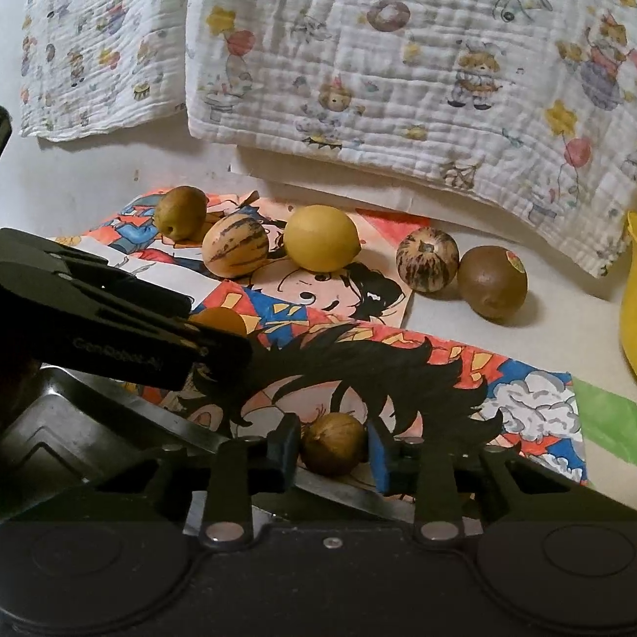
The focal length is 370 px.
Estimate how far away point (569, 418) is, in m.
0.182
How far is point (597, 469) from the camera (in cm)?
15.8
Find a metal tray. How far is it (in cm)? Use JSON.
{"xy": [79, 428], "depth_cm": 16.5}
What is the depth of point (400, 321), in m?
0.250
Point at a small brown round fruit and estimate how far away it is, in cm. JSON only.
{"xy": [428, 255], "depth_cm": 25.8}
